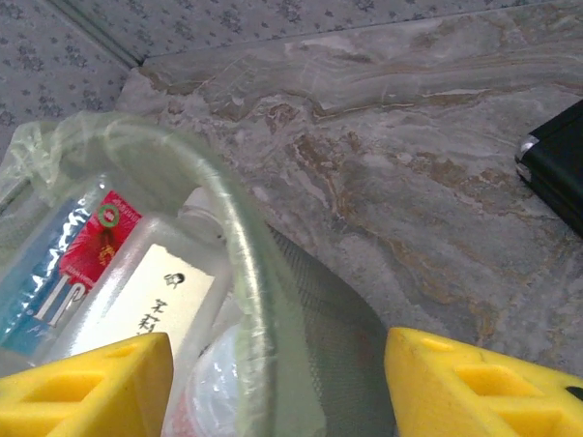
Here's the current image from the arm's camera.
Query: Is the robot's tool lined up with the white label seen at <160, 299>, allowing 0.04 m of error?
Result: nope
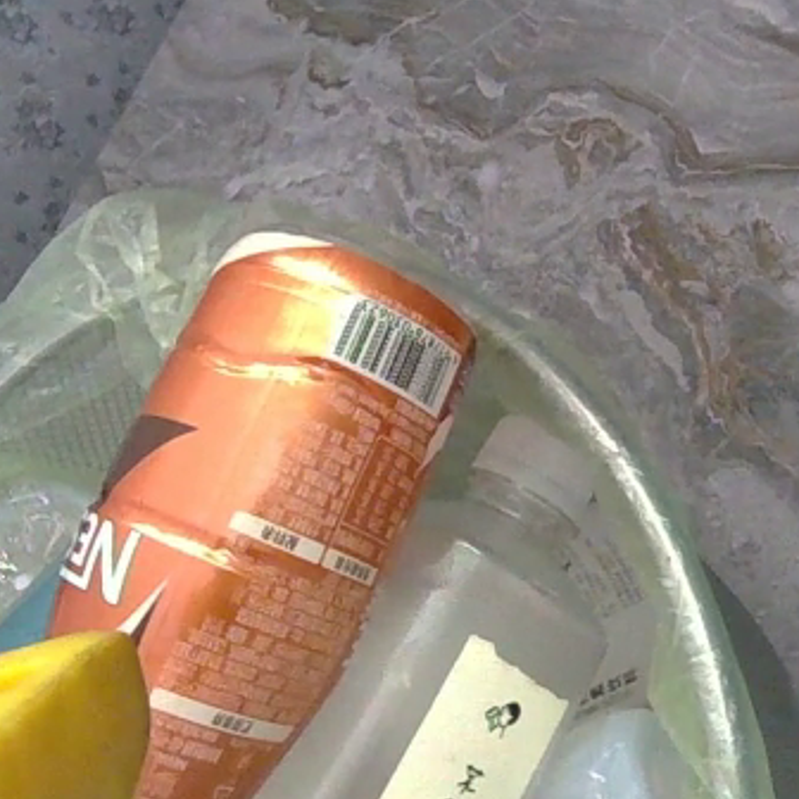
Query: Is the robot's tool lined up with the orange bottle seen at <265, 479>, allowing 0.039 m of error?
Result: nope
